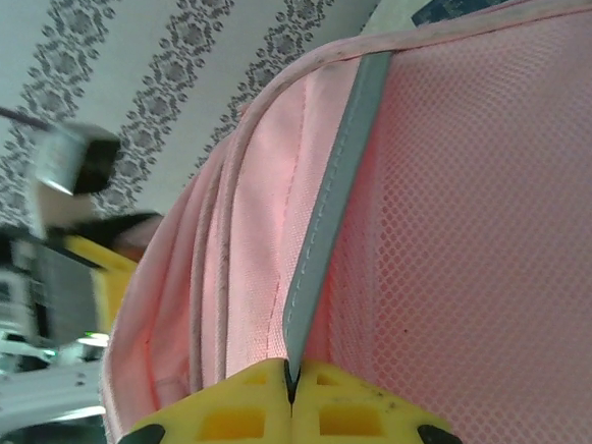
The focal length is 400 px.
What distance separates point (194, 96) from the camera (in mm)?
635

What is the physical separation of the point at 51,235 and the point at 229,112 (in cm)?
47.4

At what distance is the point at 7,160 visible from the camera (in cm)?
59.2

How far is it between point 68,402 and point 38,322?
0.281m

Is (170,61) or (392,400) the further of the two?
(170,61)

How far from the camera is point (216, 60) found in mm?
617

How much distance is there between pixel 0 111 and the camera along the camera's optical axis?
554 millimetres

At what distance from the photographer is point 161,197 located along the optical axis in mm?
711

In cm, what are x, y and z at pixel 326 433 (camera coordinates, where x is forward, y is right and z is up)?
(7.1, 0.5, -3.8)

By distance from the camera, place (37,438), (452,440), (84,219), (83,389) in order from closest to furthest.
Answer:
(452,440) < (84,219) < (83,389) < (37,438)

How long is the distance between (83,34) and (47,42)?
0.047m

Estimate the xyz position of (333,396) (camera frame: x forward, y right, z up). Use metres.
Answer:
(0.072, 0.007, -0.032)

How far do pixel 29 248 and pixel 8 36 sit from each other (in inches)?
17.22

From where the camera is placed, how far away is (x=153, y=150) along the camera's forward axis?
0.660 m

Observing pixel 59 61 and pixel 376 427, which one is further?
pixel 59 61

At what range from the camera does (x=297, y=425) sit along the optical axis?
6.3 centimetres

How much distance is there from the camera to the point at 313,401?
7.0 centimetres

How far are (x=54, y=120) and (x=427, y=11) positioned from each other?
20.97 inches

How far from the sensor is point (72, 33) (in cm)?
53.6

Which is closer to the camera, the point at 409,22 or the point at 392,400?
the point at 392,400

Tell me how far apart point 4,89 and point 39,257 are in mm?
453

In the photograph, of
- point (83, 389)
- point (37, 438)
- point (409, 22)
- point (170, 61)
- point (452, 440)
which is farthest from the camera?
point (37, 438)

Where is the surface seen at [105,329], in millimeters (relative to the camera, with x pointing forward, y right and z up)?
(222, -107, -61)
